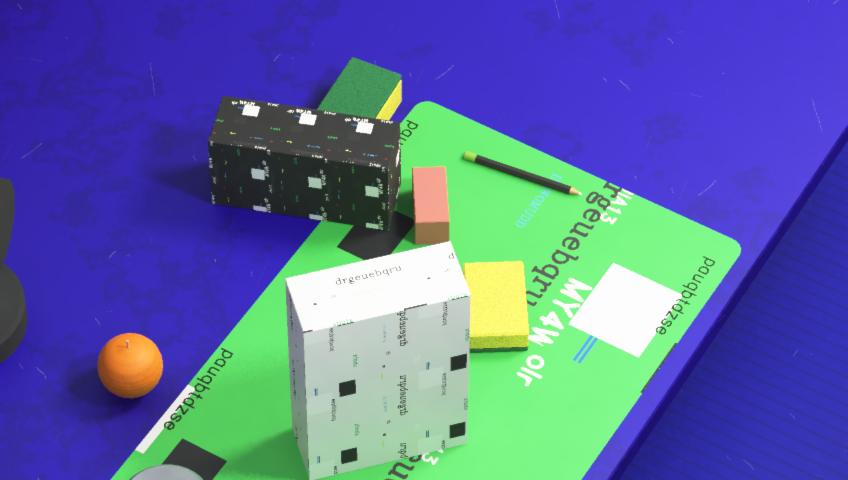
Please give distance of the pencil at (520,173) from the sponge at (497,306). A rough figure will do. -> 0.2 metres.
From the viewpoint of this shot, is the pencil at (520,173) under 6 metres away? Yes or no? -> Yes.
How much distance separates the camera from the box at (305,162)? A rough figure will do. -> 3.2 metres.
